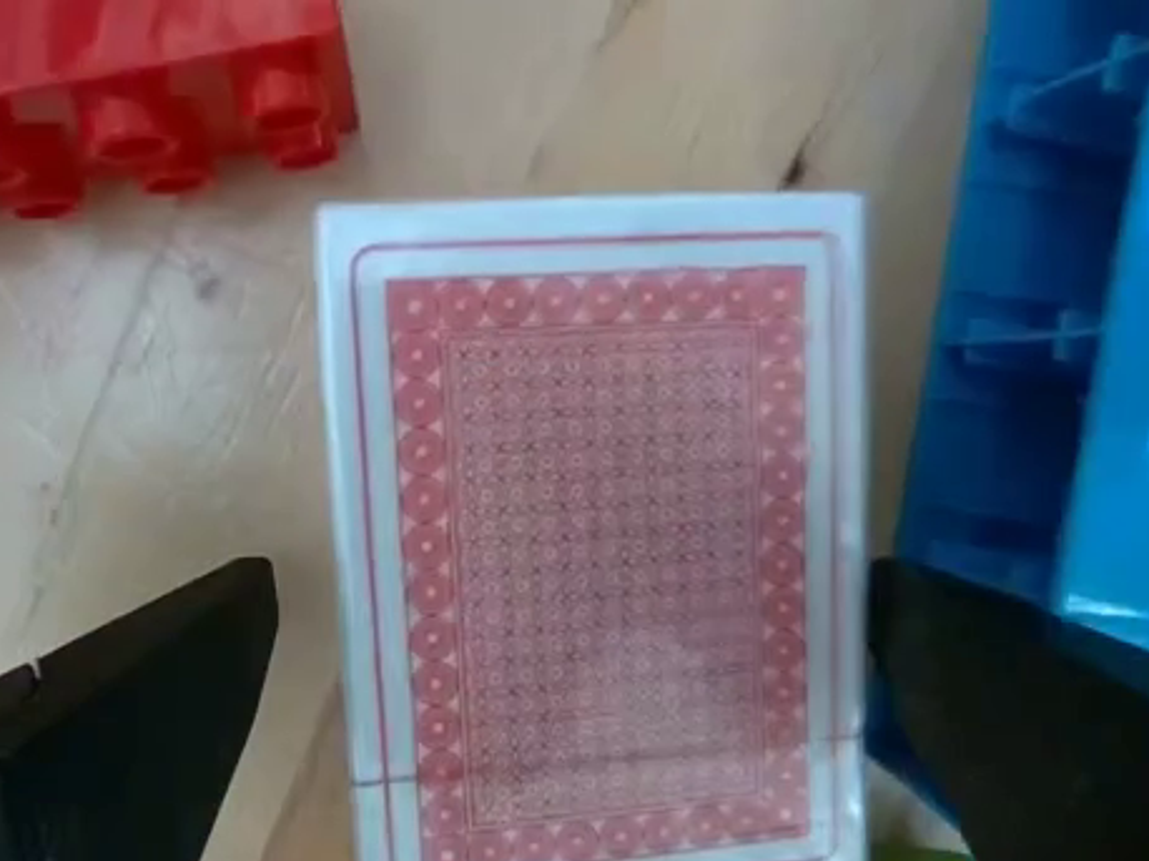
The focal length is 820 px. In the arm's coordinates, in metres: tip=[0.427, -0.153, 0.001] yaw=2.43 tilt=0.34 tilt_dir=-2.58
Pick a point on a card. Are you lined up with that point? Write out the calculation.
Card: pixel (593, 533)
Where the gripper would land: (579, 601)
Gap right in the picture ~ 0.001 m
Gap up in the picture ~ 0.010 m
Picture right, in the arm's axes = (cos(yaw), sin(yaw)) = (cos(2.43), sin(2.43)) = (-0.757, 0.653)
Picture up, in the arm's axes = (-sin(yaw), cos(yaw)) = (-0.653, -0.757)
Move = gap right * picture right + gap up * picture up = 0.001 * (-0.757, 0.653) + 0.010 * (-0.653, -0.757) = (-0.007, -0.007) m
New position = tip + move = (0.427, -0.153) + (-0.007, -0.007) = (0.420, -0.160) m
Length of the move = sqrt((-0.007)**2 + (-0.007)**2) = 0.010 m
Lined up (within 0.02 m)? 0.010 < 0.02, so yes
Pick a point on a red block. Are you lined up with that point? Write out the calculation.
Red block: pixel (26, 101)
Where the gripper would land: (579, 601)
Gap right in the picture ~ -0.061 m
Gap up in the picture ~ 0.056 m
Picture right, in the arm's axes = (cos(yaw), sin(yaw)) = (cos(2.43), sin(2.43)) = (-0.757, 0.653)
Picture up, in the arm's axes = (-sin(yaw), cos(yaw)) = (-0.653, -0.757)
Move = gap right * picture right + gap up * picture up = -0.061 * (-0.757, 0.653) + 0.056 * (-0.653, -0.757) = (0.010, -0.082) m
New position = tip + move = (0.427, -0.153) + (0.010, -0.082) = (0.437, -0.235) m
Length of the move = sqrt(0.010**2 + (-0.082)**2) = 0.083 m
Lined up (within 0.02 m)? 0.083 >= 0.02, so no
